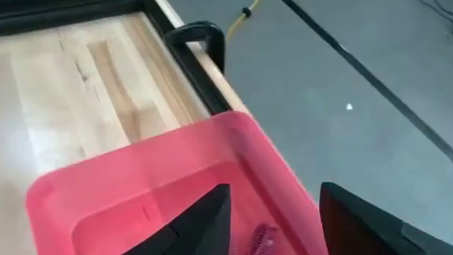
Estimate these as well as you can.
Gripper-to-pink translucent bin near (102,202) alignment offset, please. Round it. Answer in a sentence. In the plane normal to the approach direction, the tool must move to align with the pink translucent bin by 14 cm to the left and 10 cm down.
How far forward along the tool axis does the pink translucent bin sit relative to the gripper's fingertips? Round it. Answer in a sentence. The approach depth from the fingertips to the pink translucent bin is about 16 cm.
